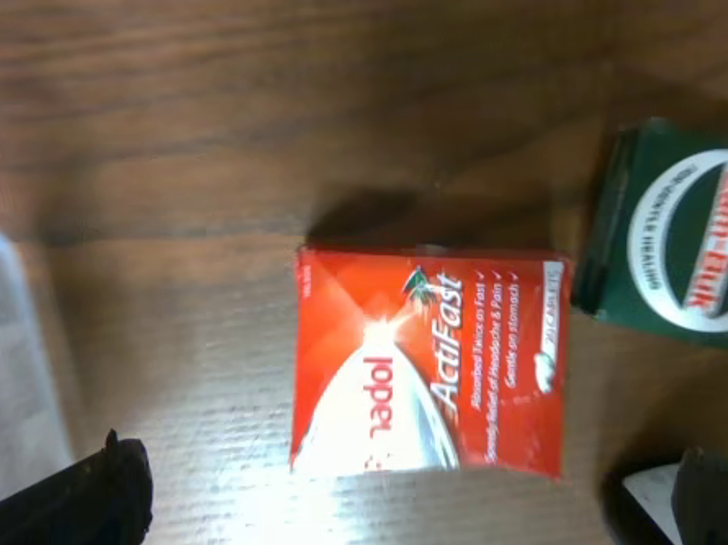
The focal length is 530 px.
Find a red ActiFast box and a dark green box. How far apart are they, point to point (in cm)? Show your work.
Red ActiFast box: at (435, 329), depth ≈ 16.0 cm
Dark green box: at (715, 205), depth ≈ 15.9 cm
Gap across the image ≈ 9.3 cm
Depth gap = 16.0 − 15.9 = 0.1 cm
Total distance = √(gap across the image² + depth gap²) = √(9.3² + 0.1²) = 9.3 cm
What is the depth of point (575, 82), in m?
0.18
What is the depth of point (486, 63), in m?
0.18
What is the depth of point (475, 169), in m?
0.18
